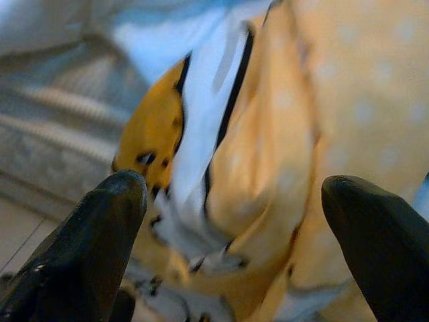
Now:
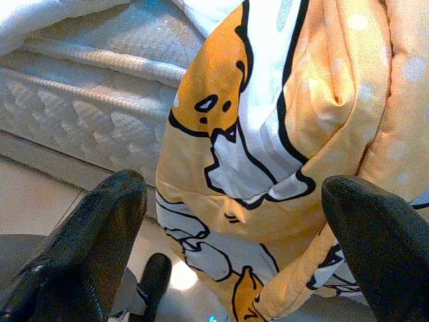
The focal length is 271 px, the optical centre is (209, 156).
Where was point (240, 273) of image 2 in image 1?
[198, 320]
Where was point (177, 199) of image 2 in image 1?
hidden
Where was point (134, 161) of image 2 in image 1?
hidden
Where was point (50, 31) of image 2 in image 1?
out of view
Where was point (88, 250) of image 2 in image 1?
on the gripper
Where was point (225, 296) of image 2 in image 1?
out of view
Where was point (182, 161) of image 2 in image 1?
hidden
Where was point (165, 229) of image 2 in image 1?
hidden
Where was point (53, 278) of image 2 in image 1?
on the gripper
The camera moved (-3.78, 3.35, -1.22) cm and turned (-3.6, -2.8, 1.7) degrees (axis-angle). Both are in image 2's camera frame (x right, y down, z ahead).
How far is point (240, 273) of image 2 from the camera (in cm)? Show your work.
In image 1: (198, 320)
Lens distortion: small
Corrected for the turn = (198, 320) rotated by (3.6, 2.8, -1.7) degrees = (216, 298)
Disparity in y = 298 - 273 = 25 px
Pixels from centre = 298 - 156 = 142 px
Depth = (focal length * move down - pixels from centre * move ahead) / disparity = (271 * 3.35 - 142 * (-1.22)) / 25 = (907.85 - (-173.24)) / 25 = 1081.09 / 25 = 43.2 cm
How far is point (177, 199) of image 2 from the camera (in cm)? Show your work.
In image 1: hidden, so can't triangulate
Depth by eye ~ 33.9 cm
